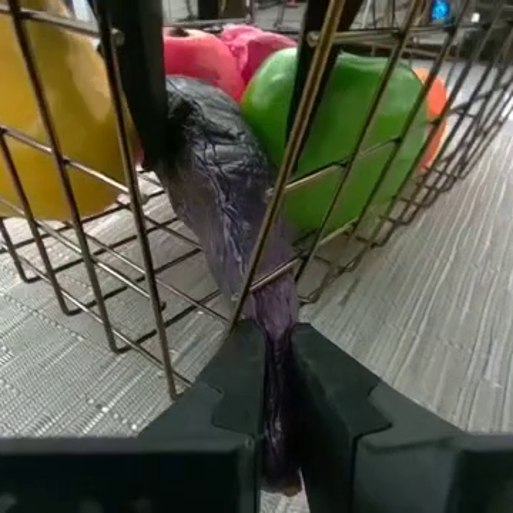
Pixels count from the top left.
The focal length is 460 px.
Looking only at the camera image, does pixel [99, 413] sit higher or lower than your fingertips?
In the camera image, pixel [99, 413] appears lower than the fingertips.
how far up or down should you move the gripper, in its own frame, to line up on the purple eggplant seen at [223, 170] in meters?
Offset is 0.04 meters up.
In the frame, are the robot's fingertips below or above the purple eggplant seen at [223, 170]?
In the frame, the robot's fingertips are below the purple eggplant seen at [223, 170].
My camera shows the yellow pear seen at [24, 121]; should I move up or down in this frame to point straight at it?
In the picture, up.
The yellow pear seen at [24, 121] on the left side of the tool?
yes
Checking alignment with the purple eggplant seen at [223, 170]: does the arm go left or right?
left
